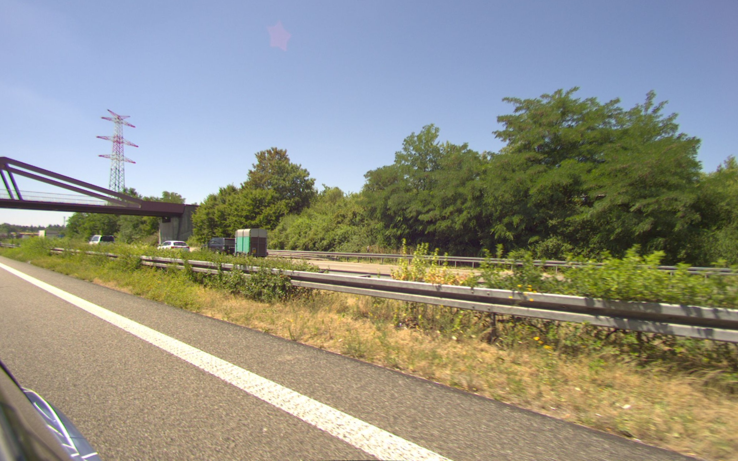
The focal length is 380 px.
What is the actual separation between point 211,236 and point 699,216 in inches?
2158

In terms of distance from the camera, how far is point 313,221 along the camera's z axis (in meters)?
43.4

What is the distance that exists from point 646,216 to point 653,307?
21573 millimetres

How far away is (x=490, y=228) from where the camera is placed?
26776 millimetres

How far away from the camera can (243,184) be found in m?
57.3

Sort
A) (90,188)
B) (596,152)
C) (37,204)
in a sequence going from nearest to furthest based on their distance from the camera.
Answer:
(596,152)
(37,204)
(90,188)

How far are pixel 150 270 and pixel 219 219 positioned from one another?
44999 mm

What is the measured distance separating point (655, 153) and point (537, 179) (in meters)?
6.53

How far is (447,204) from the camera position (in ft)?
95.0

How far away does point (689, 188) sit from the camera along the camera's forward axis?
791 inches

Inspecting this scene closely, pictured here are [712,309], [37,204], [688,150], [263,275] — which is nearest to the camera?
[712,309]

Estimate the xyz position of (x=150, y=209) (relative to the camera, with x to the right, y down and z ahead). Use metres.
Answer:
(-33.97, -3.06, 61.37)

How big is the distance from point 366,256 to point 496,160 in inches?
492

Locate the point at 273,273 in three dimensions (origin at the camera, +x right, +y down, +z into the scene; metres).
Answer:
(-1.95, 0.94, 8.31)

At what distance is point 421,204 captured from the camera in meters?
30.2

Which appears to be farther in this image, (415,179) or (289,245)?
(289,245)

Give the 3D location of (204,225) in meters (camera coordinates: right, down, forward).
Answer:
(-25.01, -0.51, 60.47)

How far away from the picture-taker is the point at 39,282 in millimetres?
12655

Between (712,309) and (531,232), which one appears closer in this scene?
(712,309)

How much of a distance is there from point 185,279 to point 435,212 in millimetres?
20623

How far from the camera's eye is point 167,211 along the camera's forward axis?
6326 cm

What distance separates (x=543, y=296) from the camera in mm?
4456

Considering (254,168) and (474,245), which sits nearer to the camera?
(474,245)
